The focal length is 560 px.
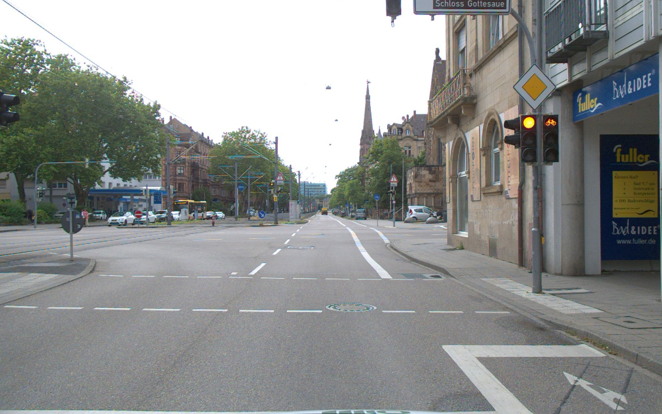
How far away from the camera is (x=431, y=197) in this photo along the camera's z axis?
7250cm

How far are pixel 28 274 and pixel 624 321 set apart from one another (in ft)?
36.5

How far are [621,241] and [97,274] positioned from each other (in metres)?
11.6

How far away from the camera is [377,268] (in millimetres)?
14555

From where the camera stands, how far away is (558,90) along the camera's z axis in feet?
40.3

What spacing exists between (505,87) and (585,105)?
135 inches

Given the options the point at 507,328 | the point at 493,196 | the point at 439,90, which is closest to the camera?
the point at 507,328

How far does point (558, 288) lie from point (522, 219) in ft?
11.3

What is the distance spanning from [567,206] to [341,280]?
5175 millimetres

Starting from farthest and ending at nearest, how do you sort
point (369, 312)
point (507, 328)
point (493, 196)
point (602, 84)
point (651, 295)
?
1. point (493, 196)
2. point (602, 84)
3. point (651, 295)
4. point (369, 312)
5. point (507, 328)

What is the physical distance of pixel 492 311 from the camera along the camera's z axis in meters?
8.18

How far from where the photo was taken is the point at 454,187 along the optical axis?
21085 millimetres

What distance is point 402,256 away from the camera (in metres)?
19.4

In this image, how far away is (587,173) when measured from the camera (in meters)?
12.3

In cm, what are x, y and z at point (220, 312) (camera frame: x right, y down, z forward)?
(-164, 147, 789)

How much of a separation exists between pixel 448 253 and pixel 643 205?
693 cm

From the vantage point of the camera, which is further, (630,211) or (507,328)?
(630,211)

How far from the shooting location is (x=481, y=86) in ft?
56.2

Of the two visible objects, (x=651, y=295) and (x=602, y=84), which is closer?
(x=651, y=295)

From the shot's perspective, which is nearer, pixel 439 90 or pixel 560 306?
pixel 560 306

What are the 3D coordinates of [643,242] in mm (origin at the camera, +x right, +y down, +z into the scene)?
(6820, 809, 12359)

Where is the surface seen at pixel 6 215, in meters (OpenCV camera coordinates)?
(-31.87, 1.04, 53.81)

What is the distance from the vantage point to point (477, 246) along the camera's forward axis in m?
17.8
